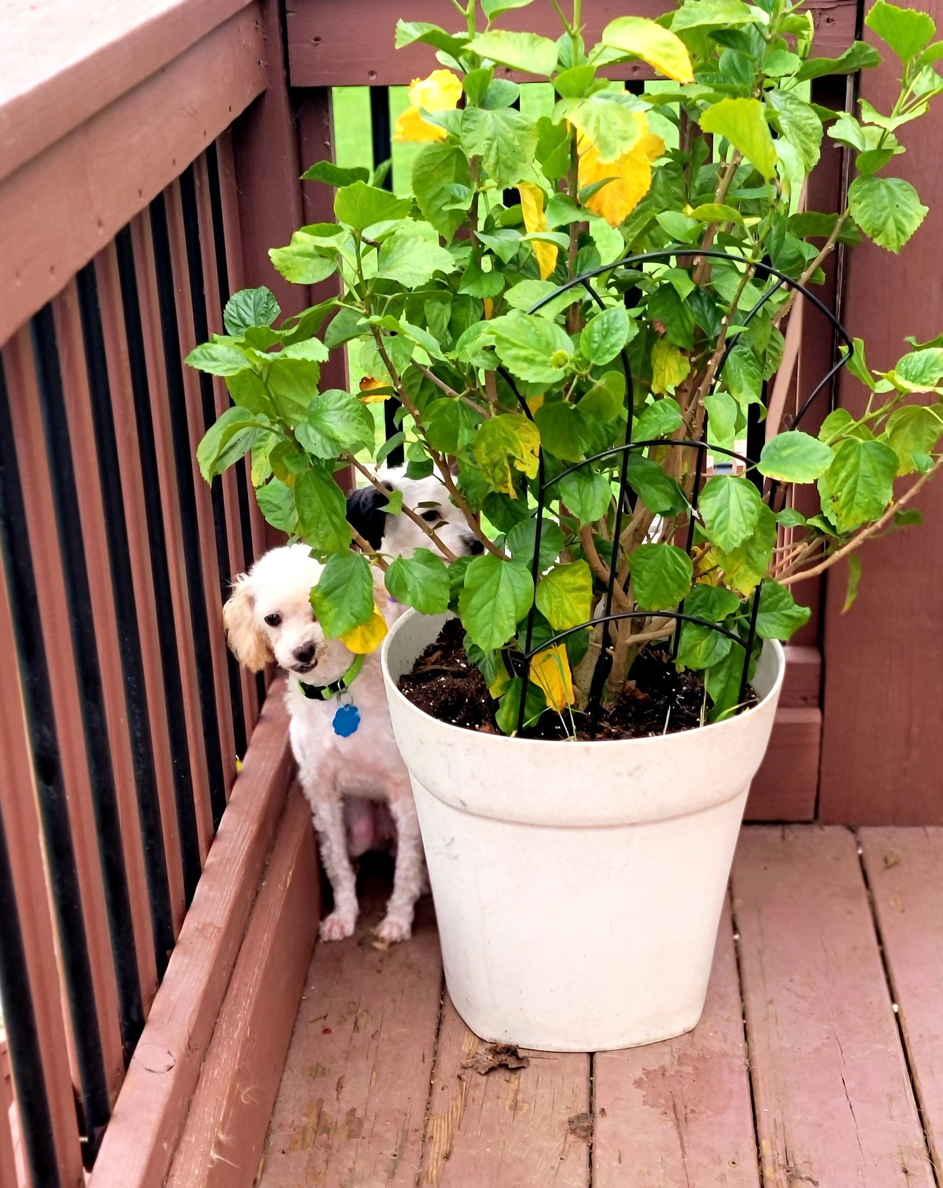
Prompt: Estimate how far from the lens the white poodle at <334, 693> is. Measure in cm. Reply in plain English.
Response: The white poodle at <334, 693> appears at a camera distance of 207.6 centimeters.

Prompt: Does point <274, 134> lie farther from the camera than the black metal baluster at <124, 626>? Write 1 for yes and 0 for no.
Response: 1

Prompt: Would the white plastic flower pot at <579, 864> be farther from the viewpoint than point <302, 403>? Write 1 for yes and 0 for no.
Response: 1

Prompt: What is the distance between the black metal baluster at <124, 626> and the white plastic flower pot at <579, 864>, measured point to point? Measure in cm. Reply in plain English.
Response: A straight line from the black metal baluster at <124, 626> to the white plastic flower pot at <579, 864> would be 48.1 centimeters long.

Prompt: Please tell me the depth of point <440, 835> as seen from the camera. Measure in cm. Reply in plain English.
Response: The distance between the lens and point <440, 835> is 195.0 centimeters.

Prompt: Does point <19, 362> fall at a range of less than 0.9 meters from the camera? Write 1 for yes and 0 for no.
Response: 0

